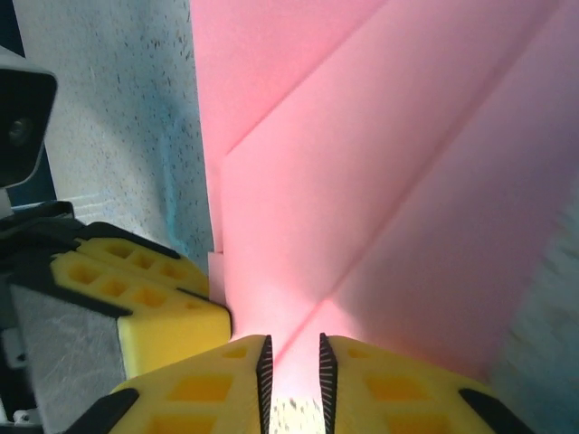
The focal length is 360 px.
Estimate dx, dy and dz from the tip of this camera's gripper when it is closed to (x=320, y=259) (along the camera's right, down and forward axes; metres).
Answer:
(0.007, -0.023, 0.010)

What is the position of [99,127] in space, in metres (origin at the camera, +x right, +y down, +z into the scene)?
(-0.144, -0.070, 0.263)

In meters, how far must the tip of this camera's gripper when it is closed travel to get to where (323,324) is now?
0.02

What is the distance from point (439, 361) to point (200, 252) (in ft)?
0.40

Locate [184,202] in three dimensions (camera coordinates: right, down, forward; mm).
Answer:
(-52, -9, 172)

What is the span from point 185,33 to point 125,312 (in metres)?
0.10

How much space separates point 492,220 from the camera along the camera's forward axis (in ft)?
0.21

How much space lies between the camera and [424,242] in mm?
77

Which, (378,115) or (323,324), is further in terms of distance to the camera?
(323,324)

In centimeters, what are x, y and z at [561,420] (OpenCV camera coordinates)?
(4.9, 3.6, 6.4)

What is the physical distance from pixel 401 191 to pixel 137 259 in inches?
4.21

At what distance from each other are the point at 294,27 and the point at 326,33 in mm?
11

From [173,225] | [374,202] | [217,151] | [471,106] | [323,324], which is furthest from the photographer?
[173,225]

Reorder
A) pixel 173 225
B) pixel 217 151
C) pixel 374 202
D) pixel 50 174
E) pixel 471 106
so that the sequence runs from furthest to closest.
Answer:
1. pixel 50 174
2. pixel 173 225
3. pixel 217 151
4. pixel 374 202
5. pixel 471 106

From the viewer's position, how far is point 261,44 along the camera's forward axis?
0.10 m

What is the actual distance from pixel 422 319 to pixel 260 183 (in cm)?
6.4

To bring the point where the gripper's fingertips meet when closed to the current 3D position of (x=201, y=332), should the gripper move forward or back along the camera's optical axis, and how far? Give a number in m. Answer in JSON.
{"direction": "forward", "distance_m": 0.031}

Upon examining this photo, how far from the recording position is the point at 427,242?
0.249 ft

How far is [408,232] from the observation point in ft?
0.26

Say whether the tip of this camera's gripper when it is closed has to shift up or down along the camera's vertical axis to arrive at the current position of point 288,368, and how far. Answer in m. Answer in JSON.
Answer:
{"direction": "down", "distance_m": 0.021}

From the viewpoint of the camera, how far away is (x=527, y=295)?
0.06 metres

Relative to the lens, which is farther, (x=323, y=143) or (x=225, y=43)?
(x=225, y=43)

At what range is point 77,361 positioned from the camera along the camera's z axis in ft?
0.36

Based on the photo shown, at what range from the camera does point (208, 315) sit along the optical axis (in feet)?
0.41

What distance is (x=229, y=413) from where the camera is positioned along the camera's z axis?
2.18 inches

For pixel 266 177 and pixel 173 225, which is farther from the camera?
pixel 173 225

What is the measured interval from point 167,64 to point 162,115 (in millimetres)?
25
